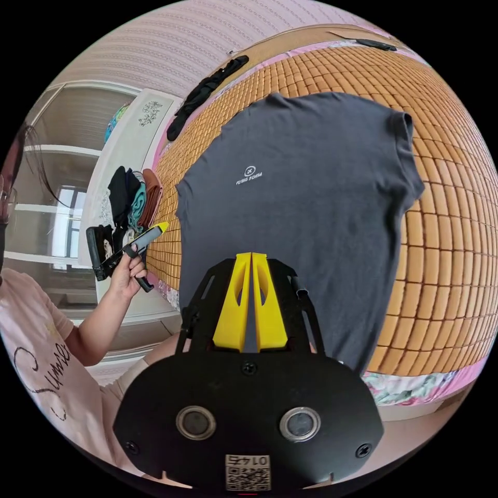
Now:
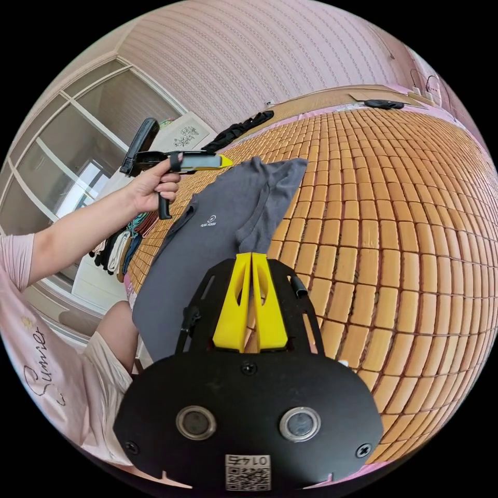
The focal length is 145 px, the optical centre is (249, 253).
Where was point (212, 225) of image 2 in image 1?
[258, 177]
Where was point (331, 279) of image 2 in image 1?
[431, 211]
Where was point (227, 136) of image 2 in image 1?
[202, 91]
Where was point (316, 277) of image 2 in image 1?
[420, 210]
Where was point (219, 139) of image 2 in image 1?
[192, 98]
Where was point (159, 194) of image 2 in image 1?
moved
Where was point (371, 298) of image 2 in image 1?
[456, 224]
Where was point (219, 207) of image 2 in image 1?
[253, 154]
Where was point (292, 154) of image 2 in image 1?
[320, 86]
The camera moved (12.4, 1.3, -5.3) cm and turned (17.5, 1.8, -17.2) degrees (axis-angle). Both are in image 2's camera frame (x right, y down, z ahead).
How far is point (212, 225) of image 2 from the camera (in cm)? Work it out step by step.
Match in image 1: (258, 177)
Lens distortion: too large to triangulate
Estimated depth ≈ 33.0 cm
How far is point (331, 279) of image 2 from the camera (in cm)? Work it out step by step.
Match in image 1: (431, 211)
Lens distortion: too large to triangulate
Estimated depth ≈ 13.8 cm
